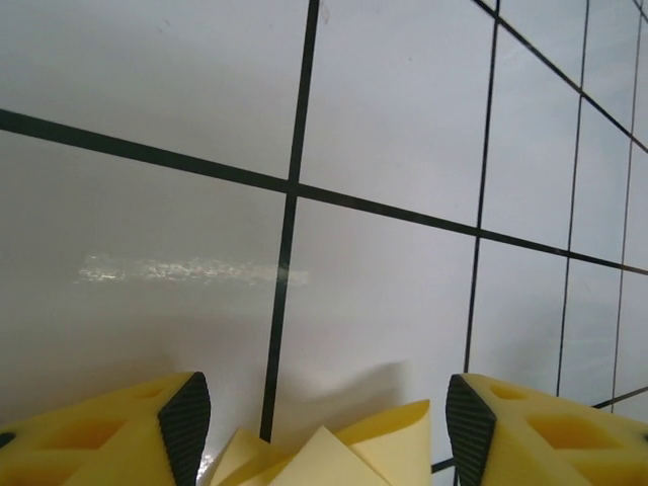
**Question:** When you look at this picture and think about how far things are from the camera, which would you say is nearer, point (278, 127) or point (393, 152)?
**Answer:** Point (278, 127), I think.

**Question:** What depth does the camera see point (598, 288) at (m)? No need to be exact.
**Answer:** Around 0.27 metres.

**Question:** Give me the depth of point (499, 204). (in m) No need to be exact.
**Answer:** Around 0.19 metres.

**Question:** dist point (171, 96) to point (499, 204) (m)? No need to be exact.
**Answer:** Around 0.15 metres.

**Question:** What's the depth of point (171, 96) in this frame (m)? No need to be exact.
**Answer:** About 0.10 metres.

